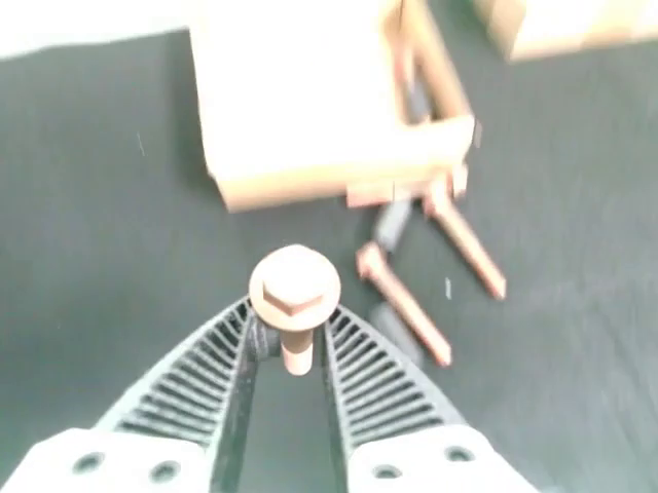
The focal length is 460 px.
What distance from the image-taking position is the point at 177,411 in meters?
0.09

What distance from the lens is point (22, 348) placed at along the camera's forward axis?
260 mm

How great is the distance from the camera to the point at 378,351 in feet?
0.34

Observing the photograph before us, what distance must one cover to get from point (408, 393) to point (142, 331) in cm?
21.1

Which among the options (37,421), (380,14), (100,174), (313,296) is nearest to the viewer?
(313,296)

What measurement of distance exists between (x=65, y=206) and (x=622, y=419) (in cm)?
34.4

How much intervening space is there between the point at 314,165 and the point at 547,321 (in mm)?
159

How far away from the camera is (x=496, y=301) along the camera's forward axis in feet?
0.88

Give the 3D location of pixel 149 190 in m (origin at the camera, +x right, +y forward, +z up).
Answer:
(-0.116, 0.300, 0.036)

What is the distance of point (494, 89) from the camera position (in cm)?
32.8

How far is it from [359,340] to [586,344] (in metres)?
0.20

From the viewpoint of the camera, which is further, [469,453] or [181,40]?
[181,40]

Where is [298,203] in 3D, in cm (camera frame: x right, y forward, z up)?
(-2.0, 29.5, 2.7)

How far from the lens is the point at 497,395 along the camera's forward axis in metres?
0.25

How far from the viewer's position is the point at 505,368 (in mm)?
253

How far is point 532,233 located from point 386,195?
92 millimetres

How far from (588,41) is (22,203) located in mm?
409

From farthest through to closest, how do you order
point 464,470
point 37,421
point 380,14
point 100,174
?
point 380,14
point 100,174
point 37,421
point 464,470

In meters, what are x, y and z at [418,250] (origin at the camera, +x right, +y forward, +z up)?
(0.054, 0.282, -0.002)

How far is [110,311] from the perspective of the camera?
10.55 inches

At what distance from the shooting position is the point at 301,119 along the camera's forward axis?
31.6cm

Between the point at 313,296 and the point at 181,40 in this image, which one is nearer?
the point at 313,296

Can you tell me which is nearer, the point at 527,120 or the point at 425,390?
the point at 425,390
